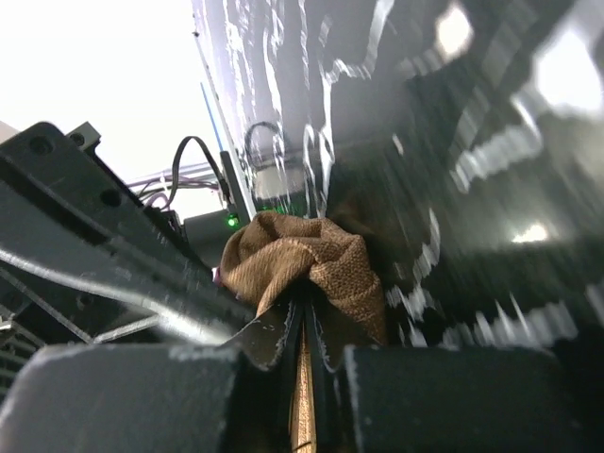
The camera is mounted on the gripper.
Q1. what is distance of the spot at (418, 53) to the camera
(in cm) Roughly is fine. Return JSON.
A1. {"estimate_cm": 7}

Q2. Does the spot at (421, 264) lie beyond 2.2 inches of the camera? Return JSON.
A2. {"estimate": true}

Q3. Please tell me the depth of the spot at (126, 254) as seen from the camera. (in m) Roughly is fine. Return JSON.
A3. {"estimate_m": 0.13}

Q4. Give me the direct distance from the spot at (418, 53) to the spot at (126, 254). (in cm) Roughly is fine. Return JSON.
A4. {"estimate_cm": 11}

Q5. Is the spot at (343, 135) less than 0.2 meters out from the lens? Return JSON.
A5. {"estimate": true}

